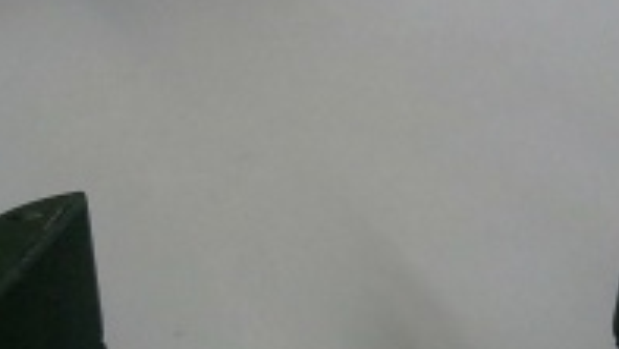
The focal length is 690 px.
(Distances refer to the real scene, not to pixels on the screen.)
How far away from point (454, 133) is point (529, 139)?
0.071 feet

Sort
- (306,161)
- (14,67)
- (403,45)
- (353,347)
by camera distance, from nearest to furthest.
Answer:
(353,347) < (306,161) < (403,45) < (14,67)

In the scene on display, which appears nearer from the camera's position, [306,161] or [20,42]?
[306,161]

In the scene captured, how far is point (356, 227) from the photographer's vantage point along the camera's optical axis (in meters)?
0.19

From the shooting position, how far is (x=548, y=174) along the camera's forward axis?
189mm

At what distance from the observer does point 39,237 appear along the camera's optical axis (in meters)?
0.09

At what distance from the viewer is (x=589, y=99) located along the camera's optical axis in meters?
0.20

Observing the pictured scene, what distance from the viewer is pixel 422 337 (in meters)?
0.17

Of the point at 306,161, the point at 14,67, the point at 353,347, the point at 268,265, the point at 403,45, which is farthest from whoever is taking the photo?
the point at 14,67

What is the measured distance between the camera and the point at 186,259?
0.20 metres

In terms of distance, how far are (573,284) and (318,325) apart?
0.211ft

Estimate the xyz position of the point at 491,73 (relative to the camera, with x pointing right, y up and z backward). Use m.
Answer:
(0.057, 0.031, -0.216)

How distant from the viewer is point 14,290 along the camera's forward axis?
0.08m

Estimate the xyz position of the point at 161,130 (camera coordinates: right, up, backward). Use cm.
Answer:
(-4.9, 1.4, -23.1)

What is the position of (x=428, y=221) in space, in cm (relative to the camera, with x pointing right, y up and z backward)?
(3.3, -1.3, -18.7)

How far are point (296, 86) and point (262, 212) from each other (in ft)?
0.17

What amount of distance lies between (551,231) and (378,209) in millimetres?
47

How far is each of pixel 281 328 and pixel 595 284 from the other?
0.260 ft

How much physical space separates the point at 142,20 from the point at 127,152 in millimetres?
67

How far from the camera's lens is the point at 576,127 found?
19.7 centimetres

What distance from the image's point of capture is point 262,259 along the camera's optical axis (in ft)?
0.62

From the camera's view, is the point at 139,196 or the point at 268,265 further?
the point at 139,196

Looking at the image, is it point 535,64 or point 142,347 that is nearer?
point 142,347
